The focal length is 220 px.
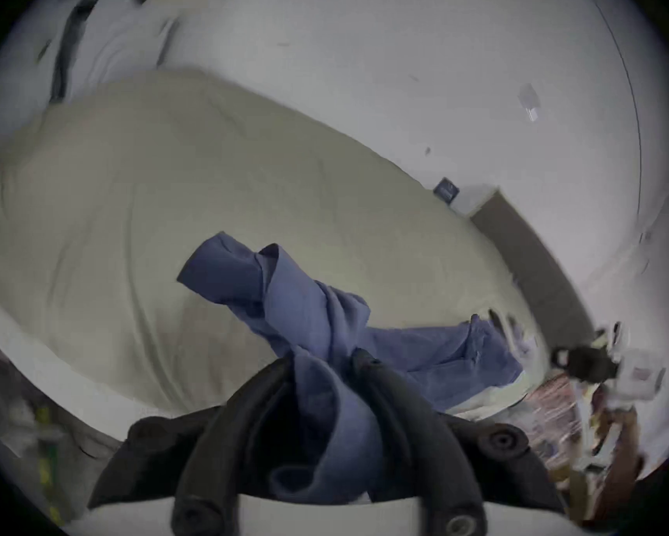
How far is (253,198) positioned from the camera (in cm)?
34.7

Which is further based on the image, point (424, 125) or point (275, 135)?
point (424, 125)

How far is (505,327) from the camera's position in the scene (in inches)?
23.28

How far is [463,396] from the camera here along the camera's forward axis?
27.1 cm

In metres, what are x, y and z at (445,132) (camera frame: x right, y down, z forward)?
(0.641, -0.765, 1.002)

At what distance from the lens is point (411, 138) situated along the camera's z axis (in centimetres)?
103.9

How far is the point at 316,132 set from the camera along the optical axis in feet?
2.674

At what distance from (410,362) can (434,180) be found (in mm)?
1288

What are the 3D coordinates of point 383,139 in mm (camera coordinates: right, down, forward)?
(268, -691, 1047)

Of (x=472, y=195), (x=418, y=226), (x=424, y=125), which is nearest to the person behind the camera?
(x=418, y=226)

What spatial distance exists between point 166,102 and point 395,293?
79.3cm

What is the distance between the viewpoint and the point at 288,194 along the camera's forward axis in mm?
406

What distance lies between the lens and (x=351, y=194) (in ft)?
1.802

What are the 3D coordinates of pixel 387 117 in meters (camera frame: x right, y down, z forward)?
(0.278, -0.779, 0.955)

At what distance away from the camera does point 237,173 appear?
1.200ft

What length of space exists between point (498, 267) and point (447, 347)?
863 millimetres

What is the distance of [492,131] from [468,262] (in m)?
0.973

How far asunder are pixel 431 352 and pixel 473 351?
110 millimetres

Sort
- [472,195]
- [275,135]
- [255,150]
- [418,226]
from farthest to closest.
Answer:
[472,195]
[418,226]
[275,135]
[255,150]

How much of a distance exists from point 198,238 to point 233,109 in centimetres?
60.1

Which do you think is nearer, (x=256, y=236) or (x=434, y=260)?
(x=256, y=236)

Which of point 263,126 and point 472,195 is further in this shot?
point 472,195

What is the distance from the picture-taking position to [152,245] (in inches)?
8.12
